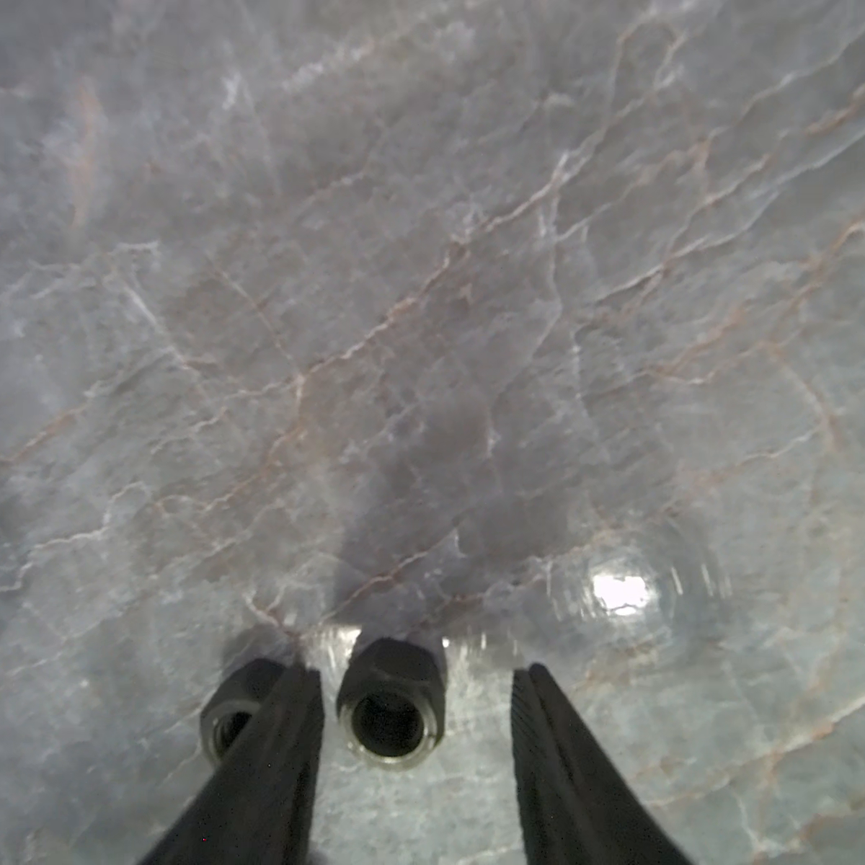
(1) How far must you still advance to be level with the black nut @ (391, 701)?
Solution: Around 5 millimeters
(2) how far up or down should you move the gripper, in its own frame, to line up on the black nut @ (391, 701)?
Solution: 8 millimeters down
